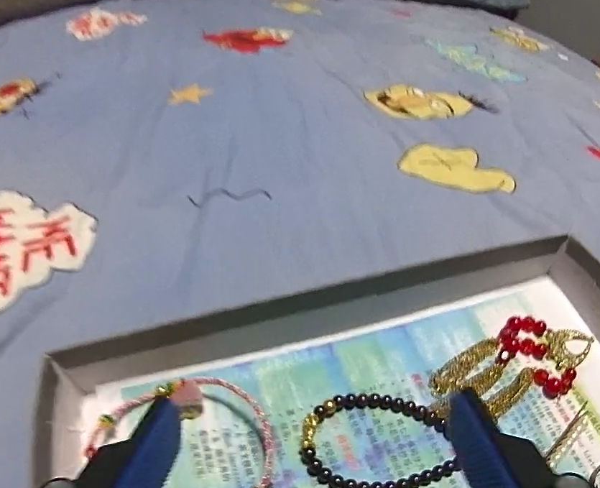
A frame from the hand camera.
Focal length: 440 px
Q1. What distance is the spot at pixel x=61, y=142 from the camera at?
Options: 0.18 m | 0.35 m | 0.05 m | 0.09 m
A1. 0.35 m

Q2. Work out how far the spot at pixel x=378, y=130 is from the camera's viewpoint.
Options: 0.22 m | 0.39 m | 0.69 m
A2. 0.39 m

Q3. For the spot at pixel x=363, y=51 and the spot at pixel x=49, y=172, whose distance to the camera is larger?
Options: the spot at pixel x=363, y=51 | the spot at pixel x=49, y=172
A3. the spot at pixel x=363, y=51

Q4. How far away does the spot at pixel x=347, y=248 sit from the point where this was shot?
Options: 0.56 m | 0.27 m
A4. 0.27 m

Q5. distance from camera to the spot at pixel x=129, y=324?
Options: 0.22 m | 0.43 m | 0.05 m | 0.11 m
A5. 0.22 m

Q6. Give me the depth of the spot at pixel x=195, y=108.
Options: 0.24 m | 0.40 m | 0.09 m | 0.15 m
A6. 0.40 m

